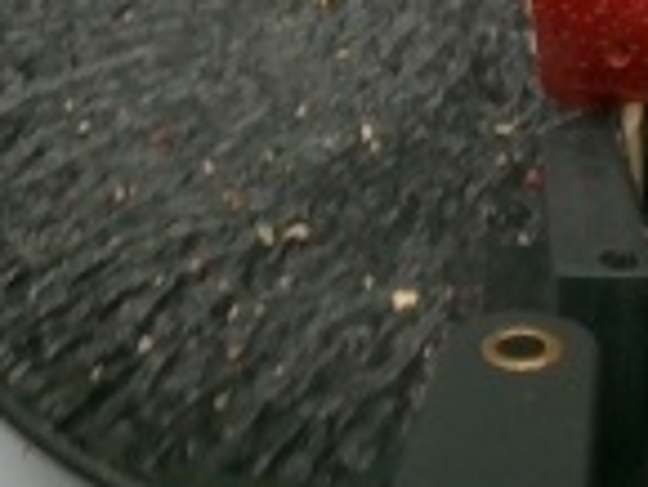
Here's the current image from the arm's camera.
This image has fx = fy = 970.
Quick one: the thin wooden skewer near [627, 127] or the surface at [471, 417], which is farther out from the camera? the thin wooden skewer near [627, 127]
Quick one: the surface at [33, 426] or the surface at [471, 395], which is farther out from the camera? the surface at [33, 426]
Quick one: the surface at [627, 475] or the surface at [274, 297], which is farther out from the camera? the surface at [274, 297]
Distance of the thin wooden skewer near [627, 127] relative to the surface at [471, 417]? around 4.2 cm
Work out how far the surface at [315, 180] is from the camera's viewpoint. around 20.0 cm
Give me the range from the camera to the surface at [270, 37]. around 22.4 cm
